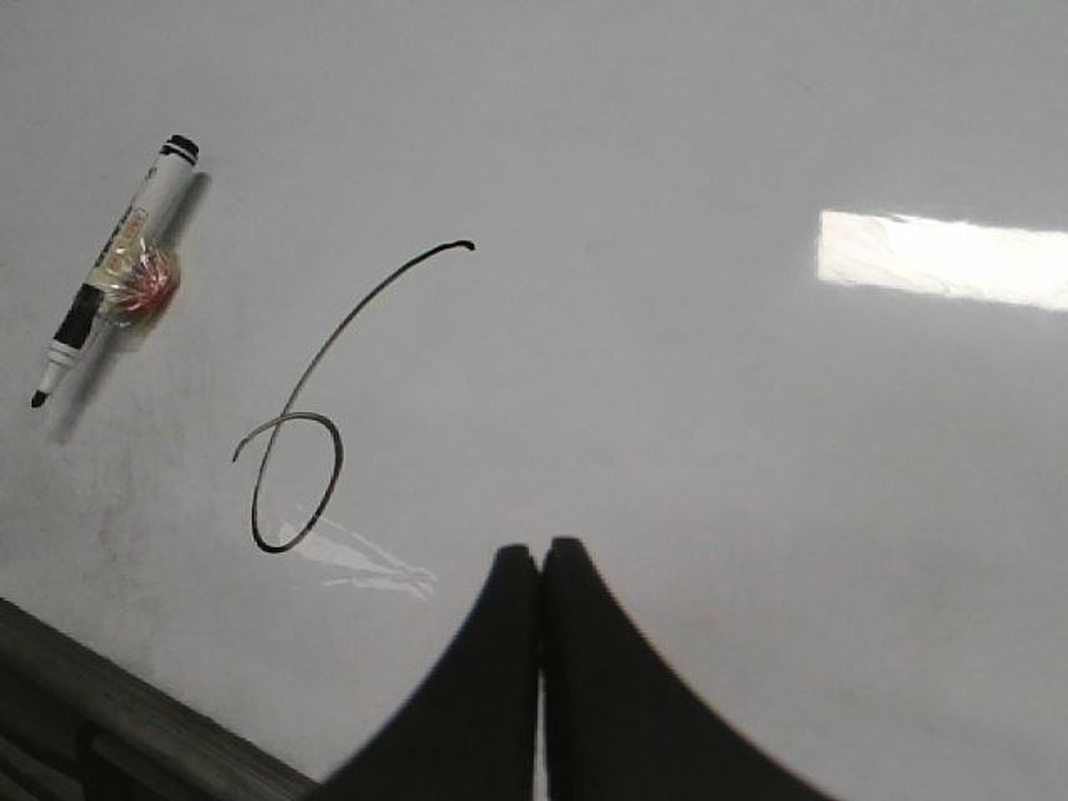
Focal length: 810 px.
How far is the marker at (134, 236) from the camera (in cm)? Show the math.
Physical size ≈ 13.9 cm
Endpoints: (35, 405), (190, 142)
Size in pixels = √((190 − 35)² + (405 − 142)²) = 305 px
Distance = focal length × physical size / size in pixels = 810 × 13.9 / 305 = 36.9 cm
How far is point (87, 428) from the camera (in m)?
0.383
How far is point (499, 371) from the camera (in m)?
0.301
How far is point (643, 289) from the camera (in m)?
0.288
